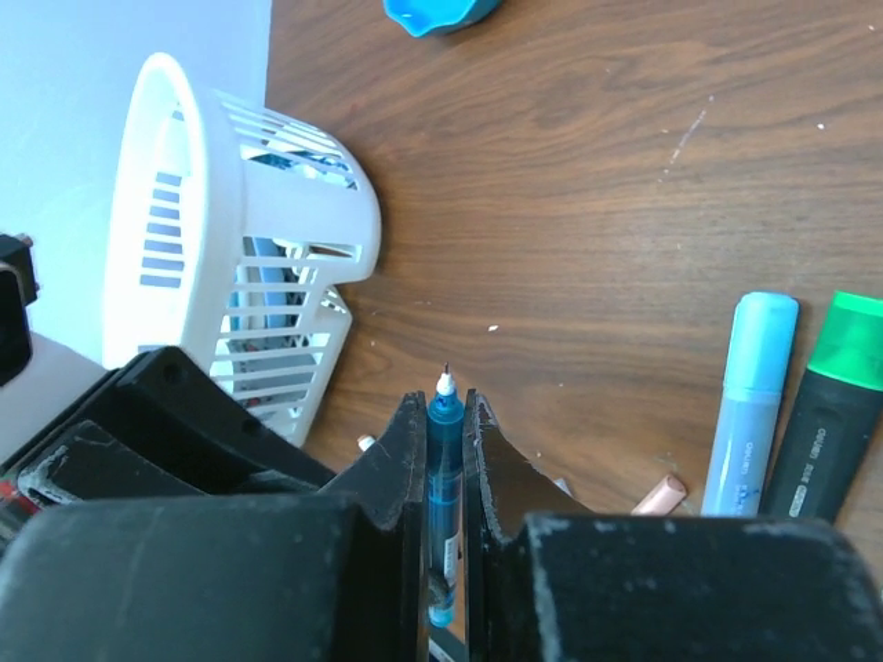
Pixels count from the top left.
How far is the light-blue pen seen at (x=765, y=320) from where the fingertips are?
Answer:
Roughly 14.9 cm
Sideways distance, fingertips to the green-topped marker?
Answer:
14.7 cm to the right
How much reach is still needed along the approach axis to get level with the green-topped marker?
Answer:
Roughly 2.9 cm
